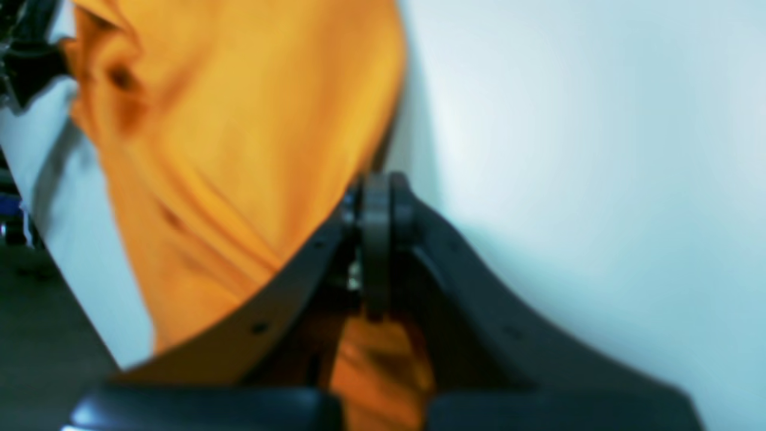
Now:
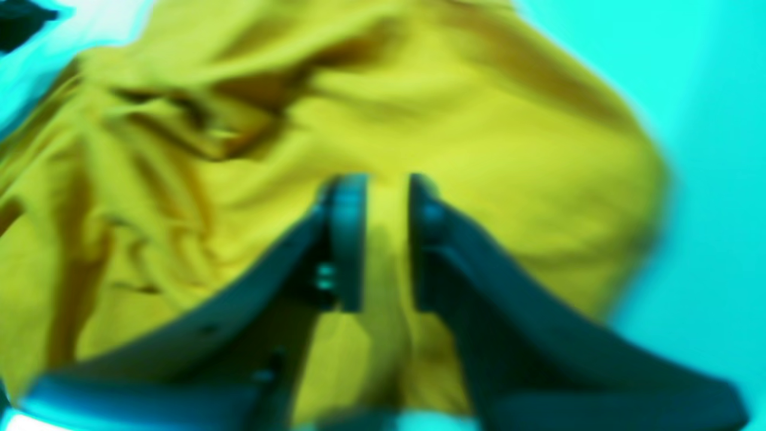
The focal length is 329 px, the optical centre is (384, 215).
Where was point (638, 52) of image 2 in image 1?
out of view
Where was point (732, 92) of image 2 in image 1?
out of view
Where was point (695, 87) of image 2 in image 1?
out of view
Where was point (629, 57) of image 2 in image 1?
out of view
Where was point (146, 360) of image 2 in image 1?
on the gripper
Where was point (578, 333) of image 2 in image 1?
on the gripper
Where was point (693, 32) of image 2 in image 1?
out of view
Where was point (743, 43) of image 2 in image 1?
out of view
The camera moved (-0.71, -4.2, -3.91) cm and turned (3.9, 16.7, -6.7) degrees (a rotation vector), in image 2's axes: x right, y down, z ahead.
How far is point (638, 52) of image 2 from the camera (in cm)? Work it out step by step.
In image 1: out of view, so can't triangulate
Depth ≈ 17.6 cm
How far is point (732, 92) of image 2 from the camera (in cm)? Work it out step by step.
In image 1: out of view, so can't triangulate
Depth ≈ 16.2 cm
